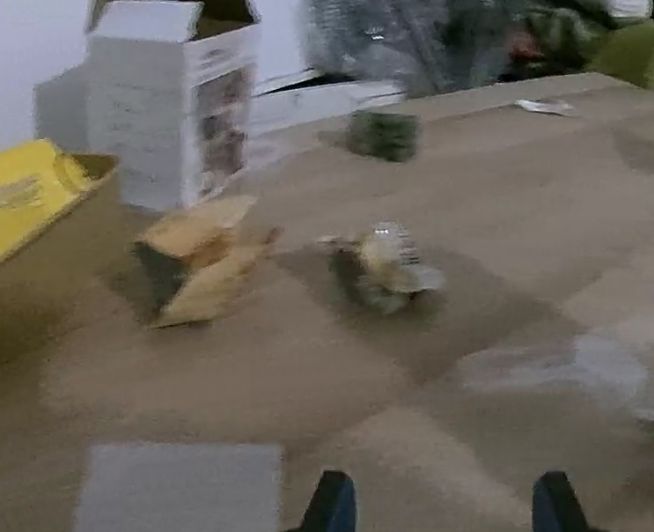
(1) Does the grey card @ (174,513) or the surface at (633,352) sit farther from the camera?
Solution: the surface at (633,352)
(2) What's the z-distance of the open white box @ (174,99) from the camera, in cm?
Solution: 32.7 cm
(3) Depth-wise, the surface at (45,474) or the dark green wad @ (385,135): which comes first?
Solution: the surface at (45,474)
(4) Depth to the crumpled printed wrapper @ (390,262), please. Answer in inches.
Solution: 10.8 in
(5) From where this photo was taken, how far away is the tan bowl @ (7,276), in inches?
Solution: 9.5 in
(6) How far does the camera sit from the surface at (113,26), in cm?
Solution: 31.8 cm
